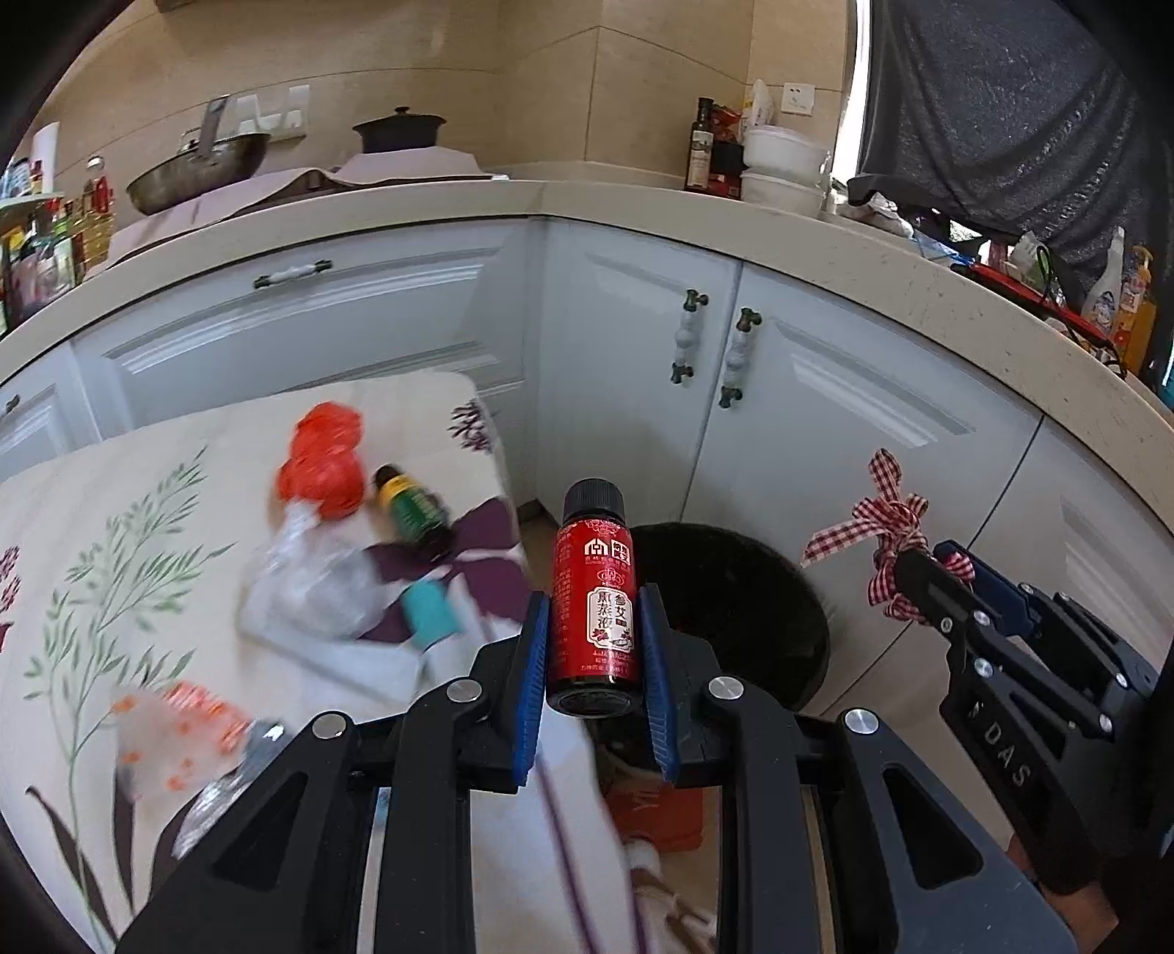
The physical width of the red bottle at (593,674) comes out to 2.1 cm.
